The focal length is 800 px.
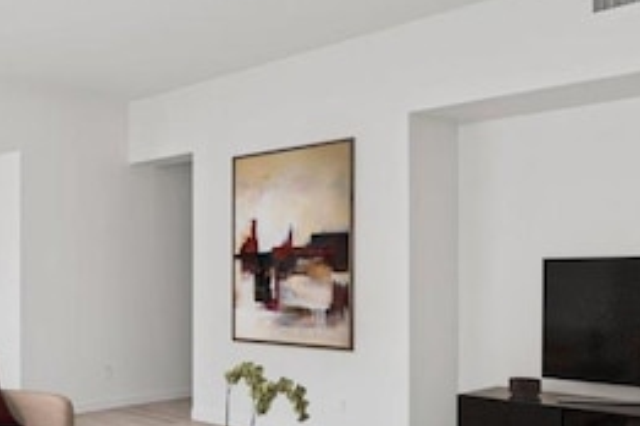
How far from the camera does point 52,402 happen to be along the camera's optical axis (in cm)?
413

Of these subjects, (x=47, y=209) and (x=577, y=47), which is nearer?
(x=577, y=47)

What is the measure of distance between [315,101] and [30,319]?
10.1 ft

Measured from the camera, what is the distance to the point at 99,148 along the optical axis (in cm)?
743

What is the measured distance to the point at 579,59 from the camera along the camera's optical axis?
4.84 metres

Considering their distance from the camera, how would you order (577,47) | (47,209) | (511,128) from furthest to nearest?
(47,209) → (511,128) → (577,47)

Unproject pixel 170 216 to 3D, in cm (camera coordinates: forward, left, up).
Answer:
(797, 152, -4)

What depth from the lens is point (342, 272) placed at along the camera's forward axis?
5844mm

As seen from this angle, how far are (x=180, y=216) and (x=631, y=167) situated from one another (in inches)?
172

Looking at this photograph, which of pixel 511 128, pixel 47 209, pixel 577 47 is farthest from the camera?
pixel 47 209

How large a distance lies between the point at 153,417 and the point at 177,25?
11.0 feet

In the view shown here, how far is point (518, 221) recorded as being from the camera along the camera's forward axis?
5.72 meters

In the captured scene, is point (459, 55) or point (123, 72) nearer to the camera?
point (459, 55)

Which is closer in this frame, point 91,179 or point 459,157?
point 459,157

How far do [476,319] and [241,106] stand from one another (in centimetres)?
255

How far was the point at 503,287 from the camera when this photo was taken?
5.77m

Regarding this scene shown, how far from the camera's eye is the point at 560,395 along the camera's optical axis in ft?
17.2

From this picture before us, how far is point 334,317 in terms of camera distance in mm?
5861

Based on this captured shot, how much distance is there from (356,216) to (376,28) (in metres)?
1.31

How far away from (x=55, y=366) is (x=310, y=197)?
2819 millimetres

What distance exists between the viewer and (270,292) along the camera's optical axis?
6291mm

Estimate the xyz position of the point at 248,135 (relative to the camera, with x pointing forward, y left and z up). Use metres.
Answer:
(6.58, 0.60, 0.62)

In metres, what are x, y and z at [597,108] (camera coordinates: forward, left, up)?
(5.41, -1.73, 0.64)
